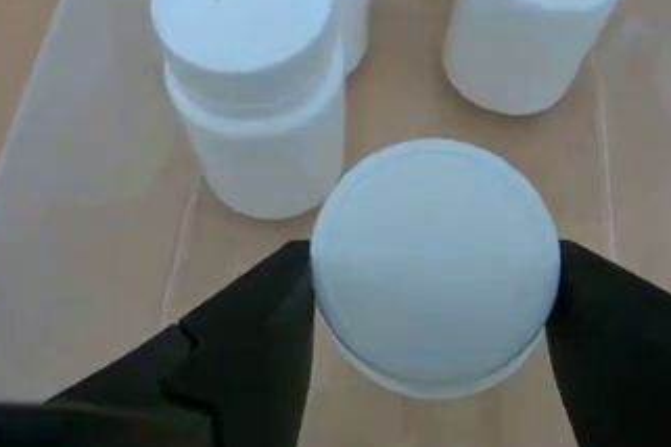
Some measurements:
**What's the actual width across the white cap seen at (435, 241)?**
About 3.4 centimetres

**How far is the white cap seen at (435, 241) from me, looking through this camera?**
About 9.3 centimetres

